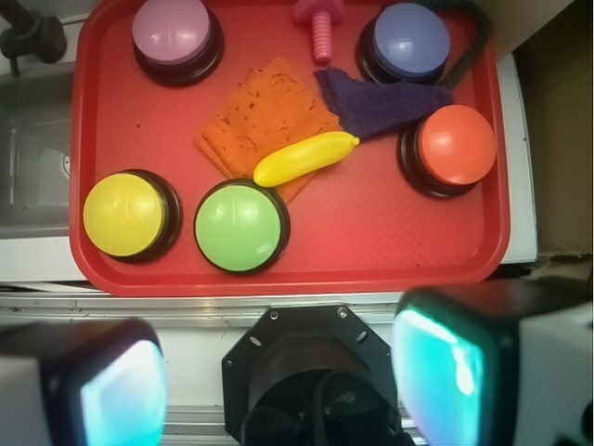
If the image were flipped only top to bottom, which side of the yellow toy would the yellow button at (124, 214) be on, left or right? -> left
If the yellow button at (124, 214) were nudged slightly to the right from the camera's view, would the yellow button at (124, 214) and the yellow toy end up closer together or further apart? -> closer together
